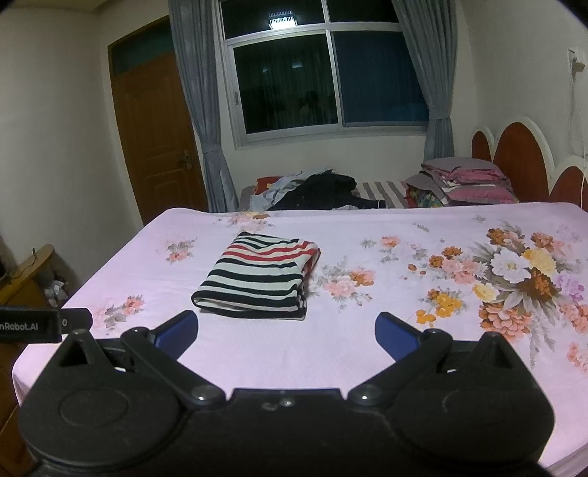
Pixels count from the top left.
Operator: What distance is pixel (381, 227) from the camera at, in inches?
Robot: approximately 30.5 inches
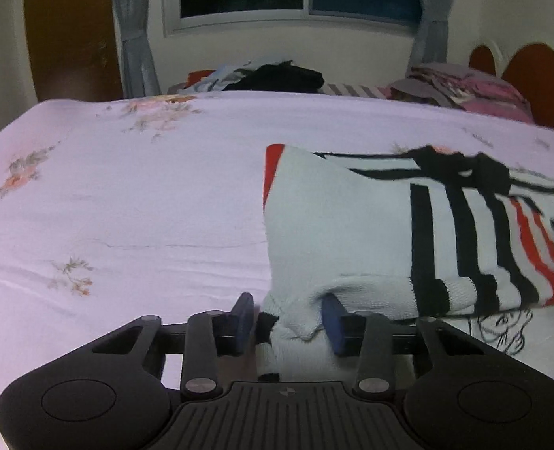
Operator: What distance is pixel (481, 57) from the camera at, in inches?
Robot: approximately 52.4 inches
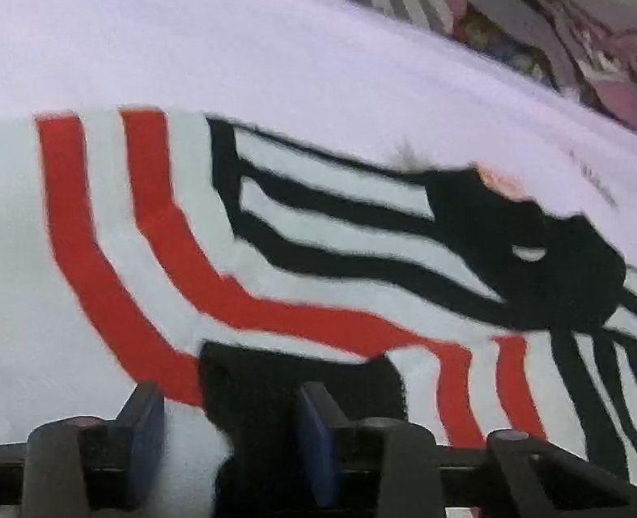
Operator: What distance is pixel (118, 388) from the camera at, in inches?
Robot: approximately 7.1 inches
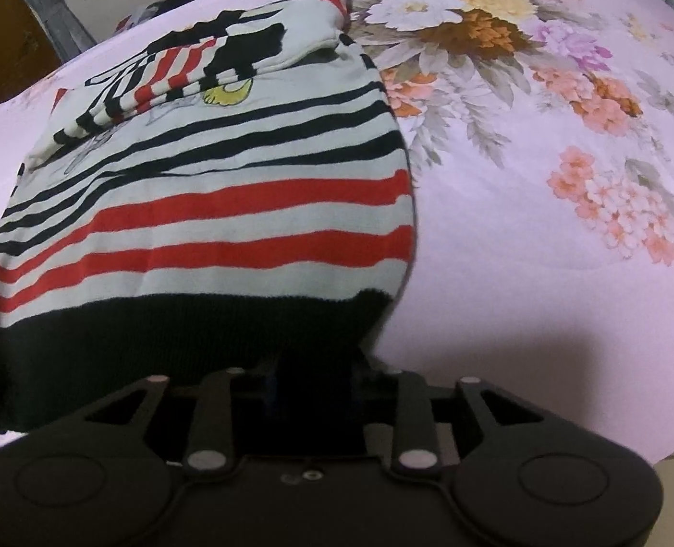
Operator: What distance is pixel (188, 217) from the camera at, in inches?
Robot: approximately 8.1 inches
